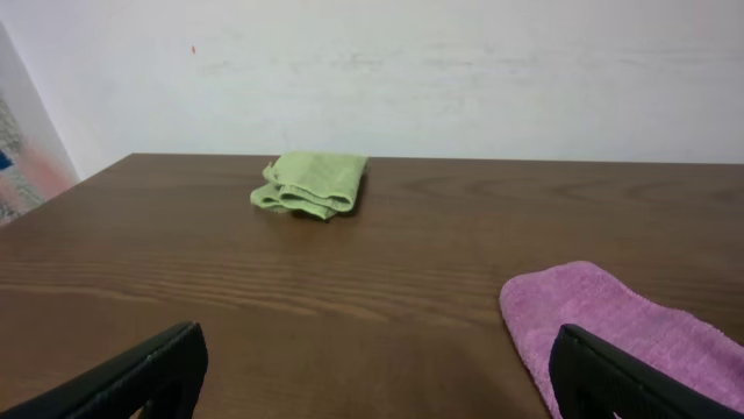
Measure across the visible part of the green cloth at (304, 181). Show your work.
True size ≈ 12.9 cm
Opposite edges: (262, 174), (357, 190)
Size in pixels = sqrt((357 - 262)^2 + (190 - 174)^2) = 96 px
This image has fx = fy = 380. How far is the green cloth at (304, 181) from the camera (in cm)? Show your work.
Depth = focal length * true size / size in pixels = 380 * 12.9 / 96 = 51.1 cm
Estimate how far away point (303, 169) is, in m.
0.499
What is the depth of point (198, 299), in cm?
35.8
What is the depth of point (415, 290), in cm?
35.5
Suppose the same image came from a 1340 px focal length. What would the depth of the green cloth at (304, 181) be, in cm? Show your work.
Depth = focal length * true size / size in pixels = 1340 * 12.9 / 96 = 180.1 cm
